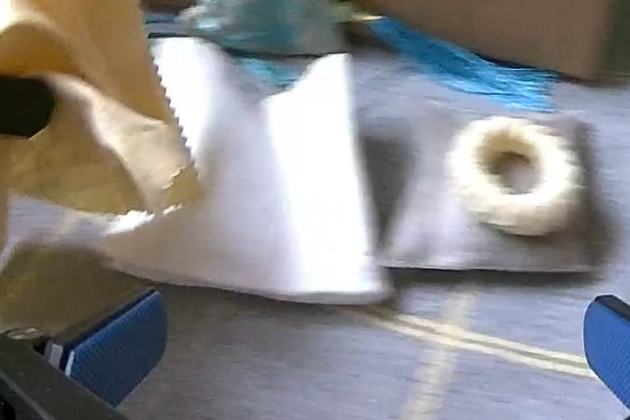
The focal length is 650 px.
- If the arm swaps the places of the cream scrunchie and the grey pouch, which way does the cream scrunchie travel in the image, right or left?
- Left
- Reading the image from left to right, which do you come to first, the cream scrunchie or the grey pouch?
- The grey pouch
